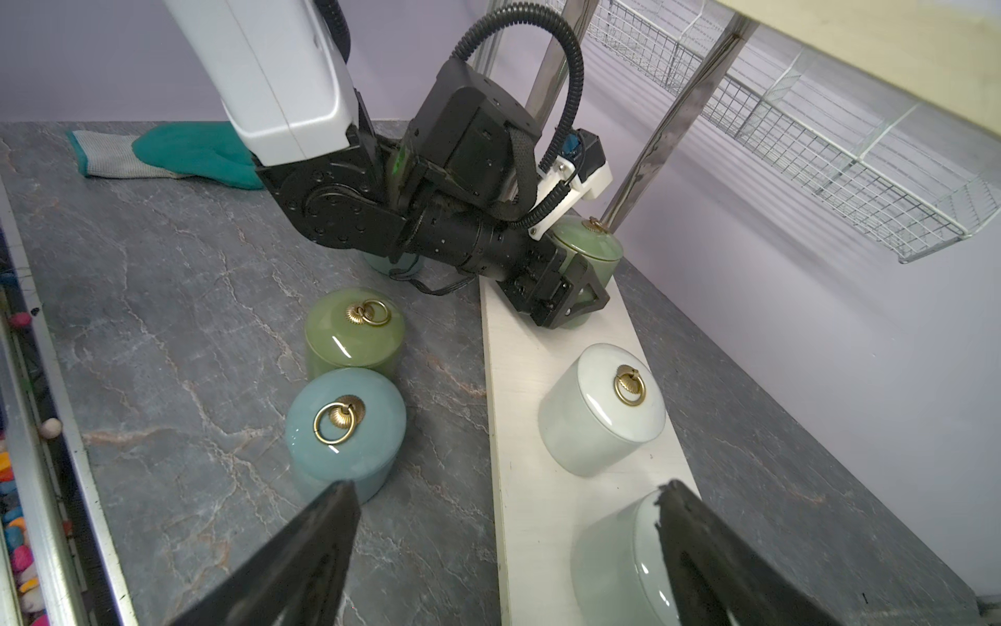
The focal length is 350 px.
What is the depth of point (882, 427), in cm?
50.2
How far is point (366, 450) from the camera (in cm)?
22.6
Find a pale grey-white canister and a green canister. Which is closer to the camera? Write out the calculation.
Pale grey-white canister: pixel (602, 413), depth ≈ 24.1 cm
Green canister: pixel (356, 324), depth ≈ 27.8 cm
Comparison: 24.1 < 27.8
Closer: pale grey-white canister
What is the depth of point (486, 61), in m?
0.738
